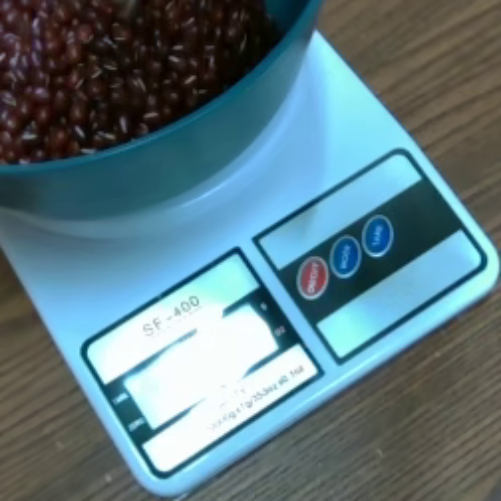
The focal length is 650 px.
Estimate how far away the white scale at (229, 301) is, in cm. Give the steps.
Real span ≈ 15.1 cm
Edges: (66, 358), (417, 147)
Span in pixels = √((417 - 66)² + (358 - 147)²) = 410 px
Distance from the camera = focal length · real span / span in pixels = 650 · 15.1 / 410 = 23.9 cm
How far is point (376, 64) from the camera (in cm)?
28.2
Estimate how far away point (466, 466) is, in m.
0.227
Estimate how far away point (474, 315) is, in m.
0.244
